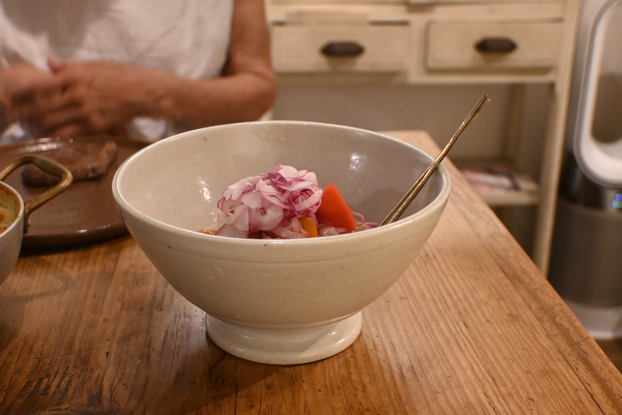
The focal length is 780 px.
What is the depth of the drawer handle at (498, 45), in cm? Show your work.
Opposite edges: (475, 44), (516, 45)
Physical span ≈ 8.4 cm
Span in the image = sqrt((516 - 475)^2 + (45 - 44)^2) = 41 px
Depth = focal length * physical span / span in the image = 780 * 8.4 / 41 = 159.8 cm
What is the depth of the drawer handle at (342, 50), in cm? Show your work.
Opposite edges: (320, 49), (364, 49)
Physical span ≈ 8.6 cm
Span in the image = 364 - 320 = 44 px
Depth = focal length * physical span / span in the image = 780 * 8.6 / 44 = 152.5 cm
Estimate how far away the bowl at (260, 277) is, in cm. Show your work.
Opposite edges: (112, 190), (450, 190)
Physical span ≈ 22.4 cm
Span in the image = 450 - 112 = 338 px
Depth = focal length * physical span / span in the image = 780 * 22.4 / 338 = 51.7 cm
